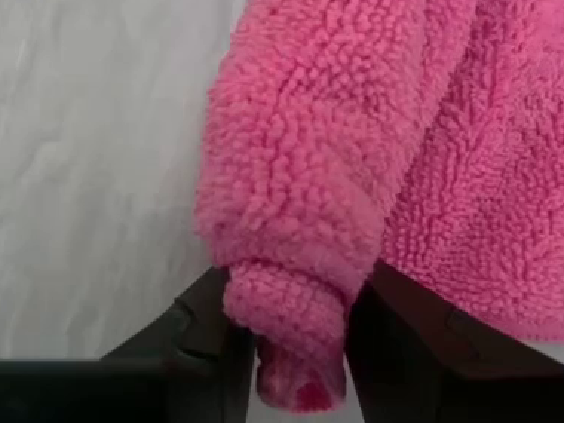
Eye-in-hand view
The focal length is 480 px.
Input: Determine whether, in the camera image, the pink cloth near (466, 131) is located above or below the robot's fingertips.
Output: above
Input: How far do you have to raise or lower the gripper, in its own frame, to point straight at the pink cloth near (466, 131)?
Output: up: 1.0 inches
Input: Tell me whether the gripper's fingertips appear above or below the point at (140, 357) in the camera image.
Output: above
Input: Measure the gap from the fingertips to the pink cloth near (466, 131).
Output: about 1.9 inches
